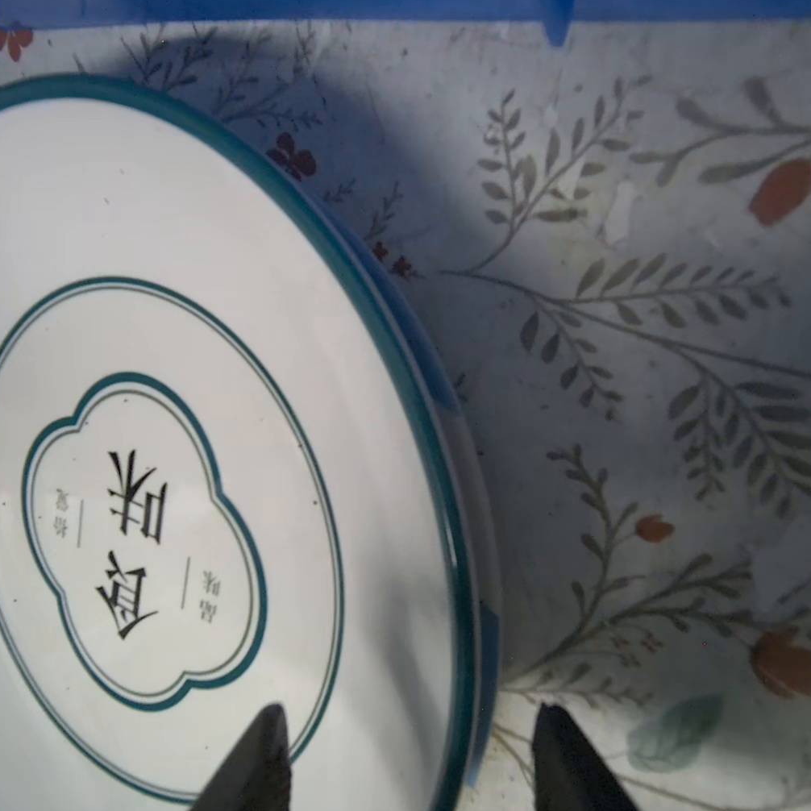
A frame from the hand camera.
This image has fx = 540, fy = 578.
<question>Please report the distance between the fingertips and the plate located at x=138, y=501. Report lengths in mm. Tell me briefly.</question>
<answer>My estimate: 92 millimetres.</answer>
